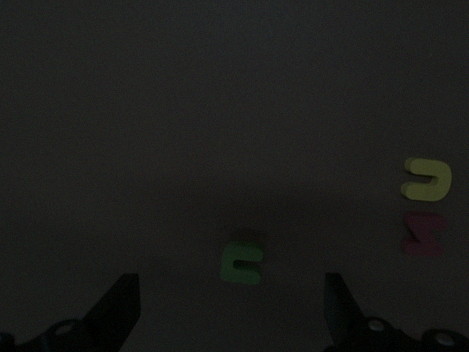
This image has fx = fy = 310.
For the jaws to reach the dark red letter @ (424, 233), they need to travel 10.8 centimetres to the right, 2.0 centimetres up and 1.5 centimetres forward.
